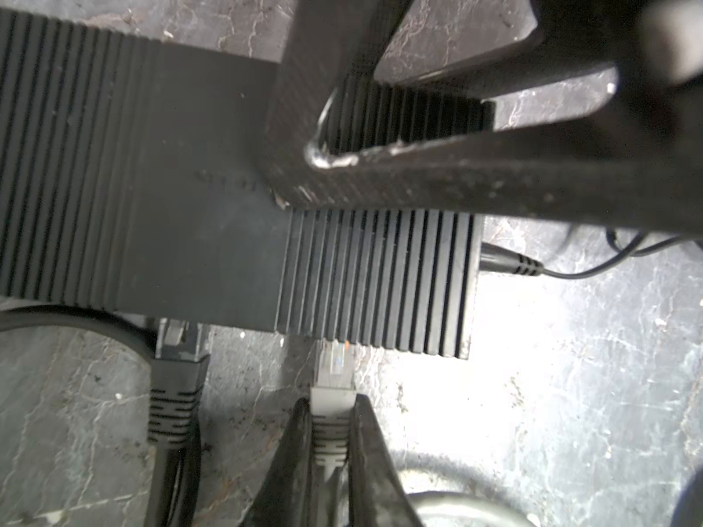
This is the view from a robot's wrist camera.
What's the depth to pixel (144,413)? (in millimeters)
92

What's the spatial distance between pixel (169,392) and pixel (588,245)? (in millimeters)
149

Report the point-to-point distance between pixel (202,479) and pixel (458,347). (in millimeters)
88

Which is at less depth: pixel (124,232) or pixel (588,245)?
pixel (124,232)

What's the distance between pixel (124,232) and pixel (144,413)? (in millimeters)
56

